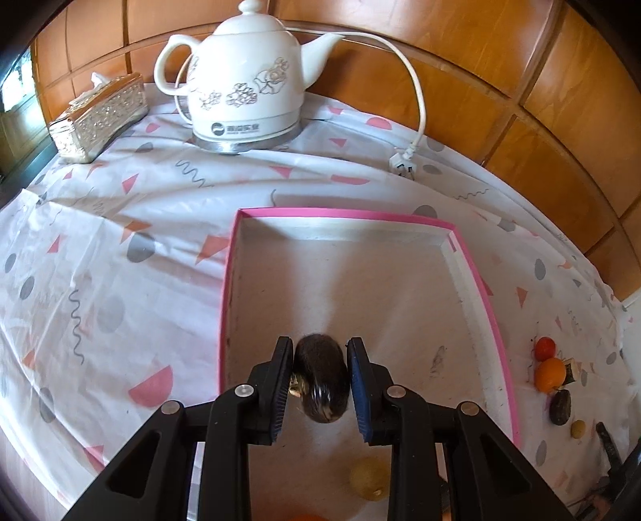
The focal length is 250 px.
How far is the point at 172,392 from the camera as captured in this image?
12.2 cm

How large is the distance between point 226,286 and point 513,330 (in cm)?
26.7

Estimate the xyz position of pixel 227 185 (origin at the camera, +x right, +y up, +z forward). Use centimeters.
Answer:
(-8.3, 8.5, 20.3)

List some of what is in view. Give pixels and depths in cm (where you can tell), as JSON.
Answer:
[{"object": "shiny white ceramic kettle", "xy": [248, 80], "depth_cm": 18.0}, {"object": "small red tomato", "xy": [545, 348]}, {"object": "little tan ball", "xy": [578, 429]}, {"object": "smooth orange fruit", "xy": [550, 375]}, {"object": "dark rough oval fruit", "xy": [560, 407]}, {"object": "silver patterned tissue box", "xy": [98, 118]}]

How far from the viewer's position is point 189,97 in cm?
19.9

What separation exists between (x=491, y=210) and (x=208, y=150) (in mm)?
385

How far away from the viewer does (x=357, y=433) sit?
0.126m

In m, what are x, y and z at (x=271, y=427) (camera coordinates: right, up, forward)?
(-0.014, -0.043, 0.062)

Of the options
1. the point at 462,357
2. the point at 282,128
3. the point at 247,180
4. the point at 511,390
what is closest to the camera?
the point at 511,390

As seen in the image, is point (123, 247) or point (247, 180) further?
point (247, 180)

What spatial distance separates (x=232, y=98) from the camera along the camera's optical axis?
0.628 feet

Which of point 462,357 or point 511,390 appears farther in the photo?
point 462,357

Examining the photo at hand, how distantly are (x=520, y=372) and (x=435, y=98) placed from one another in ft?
1.201

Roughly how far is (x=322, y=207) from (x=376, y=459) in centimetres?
17.6

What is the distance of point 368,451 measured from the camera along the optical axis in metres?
0.121

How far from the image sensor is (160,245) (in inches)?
6.75

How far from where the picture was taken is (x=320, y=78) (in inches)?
11.12

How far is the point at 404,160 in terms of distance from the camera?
248 mm
